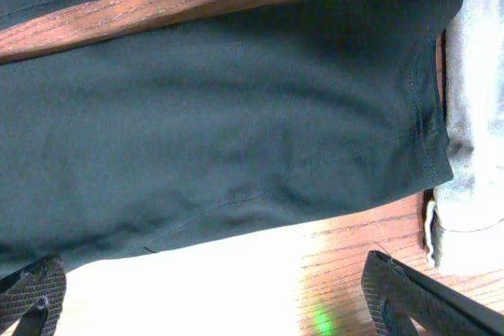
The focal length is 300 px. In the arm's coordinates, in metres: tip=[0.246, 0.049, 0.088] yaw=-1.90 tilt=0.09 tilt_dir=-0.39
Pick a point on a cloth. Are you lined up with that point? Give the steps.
Cloth: pixel (196, 132)
Going straight down, the gripper lands at: (211, 168)
Gap right in the image ≈ -0.009 m
Gap up in the image ≈ 0.023 m
Image right, in the arm's axes = (cos(yaw), sin(yaw)) = (cos(-1.90), sin(-1.90)) = (-0.323, -0.946)
Image up, in the arm's axes = (-sin(yaw), cos(yaw)) = (0.946, -0.323)
Move = gap right × image right + gap up × image up = -0.009 × (-0.323, -0.946) + 0.023 × (0.946, -0.323) = (0.025, 0.001) m
Target = tip + move = (0.246, 0.049) + (0.025, 0.001) = (0.271, 0.050) m
Length of the move = √(0.025² + 0.001²) = 0.025 m
Lined up (within 0.02 m)? 0.025 ≥ 0.02, so no
